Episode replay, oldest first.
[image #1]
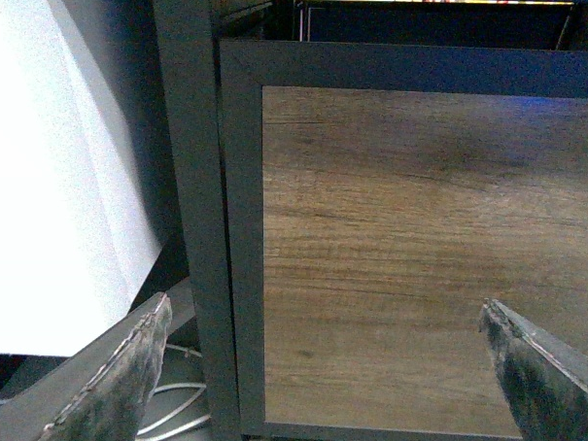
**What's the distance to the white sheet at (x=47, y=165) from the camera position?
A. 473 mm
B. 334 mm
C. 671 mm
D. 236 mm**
D

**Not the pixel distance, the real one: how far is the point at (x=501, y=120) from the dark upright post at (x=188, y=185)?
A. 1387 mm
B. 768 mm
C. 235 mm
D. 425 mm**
C

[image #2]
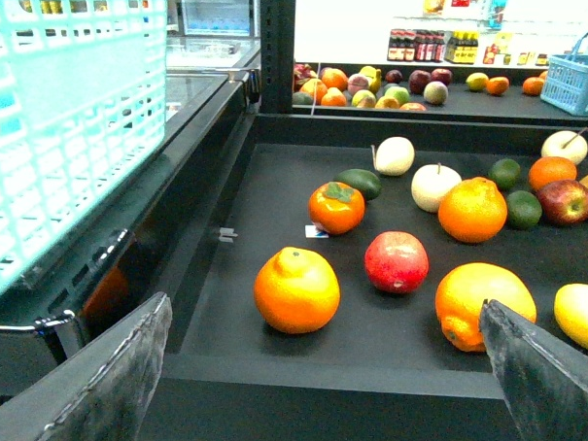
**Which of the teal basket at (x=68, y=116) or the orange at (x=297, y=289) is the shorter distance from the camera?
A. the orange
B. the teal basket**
B

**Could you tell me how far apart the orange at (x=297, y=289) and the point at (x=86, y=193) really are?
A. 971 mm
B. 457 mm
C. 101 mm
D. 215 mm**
D

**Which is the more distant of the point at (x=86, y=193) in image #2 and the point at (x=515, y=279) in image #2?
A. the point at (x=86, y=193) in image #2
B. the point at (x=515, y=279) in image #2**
B

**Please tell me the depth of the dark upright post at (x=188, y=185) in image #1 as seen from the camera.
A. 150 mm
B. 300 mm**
B

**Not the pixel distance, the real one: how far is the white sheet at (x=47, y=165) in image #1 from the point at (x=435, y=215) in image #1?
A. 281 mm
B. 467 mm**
A

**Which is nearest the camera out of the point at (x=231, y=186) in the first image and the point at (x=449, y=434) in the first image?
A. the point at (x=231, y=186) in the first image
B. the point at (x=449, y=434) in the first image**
A

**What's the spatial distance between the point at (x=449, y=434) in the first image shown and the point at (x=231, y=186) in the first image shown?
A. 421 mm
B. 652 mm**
A

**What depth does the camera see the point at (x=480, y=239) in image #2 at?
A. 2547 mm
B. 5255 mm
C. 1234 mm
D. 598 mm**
D

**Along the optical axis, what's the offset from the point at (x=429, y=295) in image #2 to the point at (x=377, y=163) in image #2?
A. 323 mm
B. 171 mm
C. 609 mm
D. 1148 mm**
A

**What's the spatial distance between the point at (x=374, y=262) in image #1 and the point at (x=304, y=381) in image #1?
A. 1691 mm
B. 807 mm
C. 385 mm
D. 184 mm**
D

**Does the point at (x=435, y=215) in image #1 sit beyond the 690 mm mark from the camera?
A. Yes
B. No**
B

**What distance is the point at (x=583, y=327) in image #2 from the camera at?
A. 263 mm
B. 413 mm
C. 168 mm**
B

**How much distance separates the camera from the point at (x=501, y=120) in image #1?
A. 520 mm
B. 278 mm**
B

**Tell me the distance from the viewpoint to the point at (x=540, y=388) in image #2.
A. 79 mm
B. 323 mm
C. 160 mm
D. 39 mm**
A

